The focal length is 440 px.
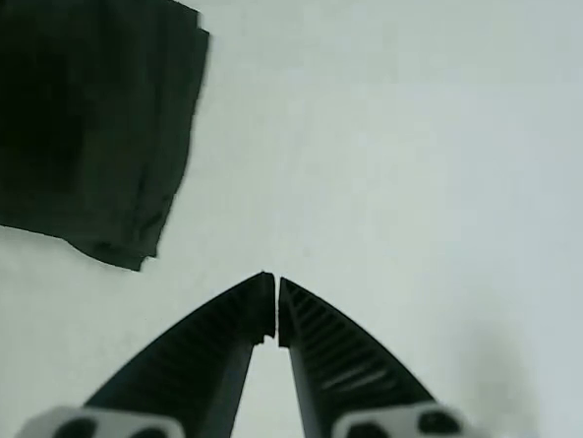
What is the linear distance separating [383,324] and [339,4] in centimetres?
22.6

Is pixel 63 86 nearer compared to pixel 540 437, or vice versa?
pixel 63 86

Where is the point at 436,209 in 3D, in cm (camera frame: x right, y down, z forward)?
(10.9, -0.7, 33.3)

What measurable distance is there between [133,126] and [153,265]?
80 mm

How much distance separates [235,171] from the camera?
281 mm

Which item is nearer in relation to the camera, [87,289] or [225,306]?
[225,306]

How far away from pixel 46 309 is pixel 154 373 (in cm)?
18.4

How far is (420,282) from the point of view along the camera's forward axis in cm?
32.5

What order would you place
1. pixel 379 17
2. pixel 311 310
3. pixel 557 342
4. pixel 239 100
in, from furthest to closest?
1. pixel 557 342
2. pixel 379 17
3. pixel 239 100
4. pixel 311 310

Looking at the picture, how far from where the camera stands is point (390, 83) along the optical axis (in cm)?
32.3

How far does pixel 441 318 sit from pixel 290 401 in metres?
0.129

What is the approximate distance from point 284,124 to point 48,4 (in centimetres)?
14.6

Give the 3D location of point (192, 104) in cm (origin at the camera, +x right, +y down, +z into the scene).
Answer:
(-6.0, -6.9, 27.2)

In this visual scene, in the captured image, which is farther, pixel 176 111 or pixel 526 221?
pixel 526 221

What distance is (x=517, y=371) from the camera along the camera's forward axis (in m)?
0.355

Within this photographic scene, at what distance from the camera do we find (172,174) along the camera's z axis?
26.5 cm

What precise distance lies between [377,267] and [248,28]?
181mm

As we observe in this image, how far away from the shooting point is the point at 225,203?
0.278 m

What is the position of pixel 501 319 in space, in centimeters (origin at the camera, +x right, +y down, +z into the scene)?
(16.8, 8.0, 35.1)

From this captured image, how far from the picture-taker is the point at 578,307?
382 mm

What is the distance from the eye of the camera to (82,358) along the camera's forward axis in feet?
0.809

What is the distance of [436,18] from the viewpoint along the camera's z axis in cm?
34.0

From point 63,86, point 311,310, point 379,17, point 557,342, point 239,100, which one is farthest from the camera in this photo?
point 557,342
